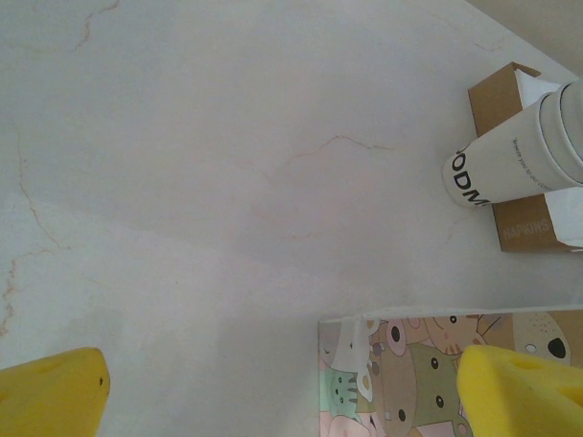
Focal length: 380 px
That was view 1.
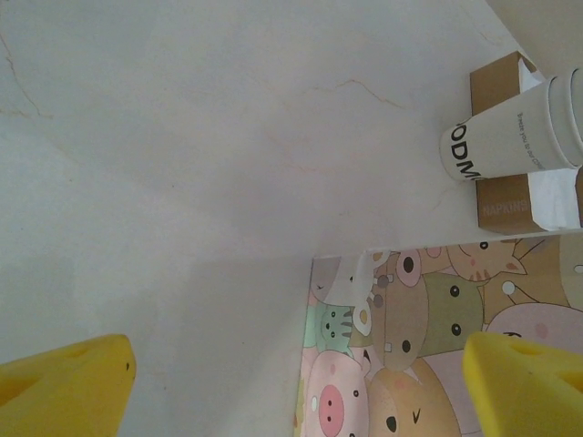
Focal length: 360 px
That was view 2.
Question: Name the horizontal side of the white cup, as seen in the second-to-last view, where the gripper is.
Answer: left

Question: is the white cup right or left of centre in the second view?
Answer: right

